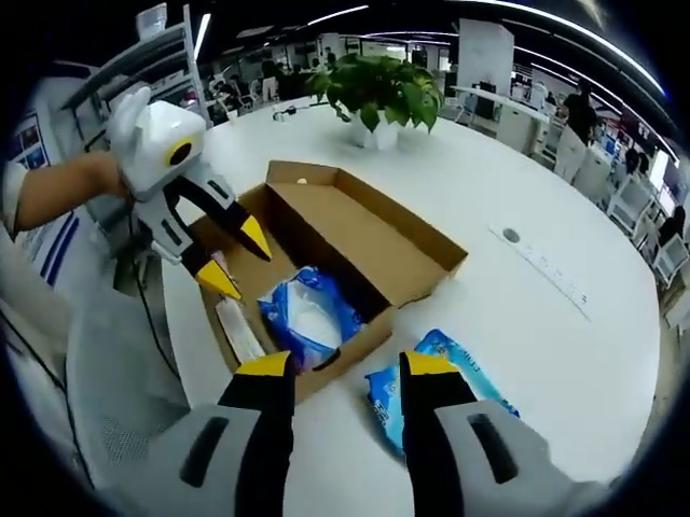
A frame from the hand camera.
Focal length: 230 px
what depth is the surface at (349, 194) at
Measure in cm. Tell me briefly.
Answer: From where the picture was taken, the surface at (349, 194) is about 42.1cm away.
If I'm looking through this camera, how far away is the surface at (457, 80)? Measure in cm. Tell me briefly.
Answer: The surface at (457, 80) has a depth from the camera of 348.0cm.
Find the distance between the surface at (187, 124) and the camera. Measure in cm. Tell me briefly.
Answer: The depth of the surface at (187, 124) is 11.2cm.
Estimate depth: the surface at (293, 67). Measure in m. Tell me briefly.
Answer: Measured from the camera, the surface at (293, 67) is 4.176m away.
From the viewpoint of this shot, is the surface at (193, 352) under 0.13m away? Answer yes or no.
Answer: No
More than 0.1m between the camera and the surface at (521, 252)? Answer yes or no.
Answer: Yes
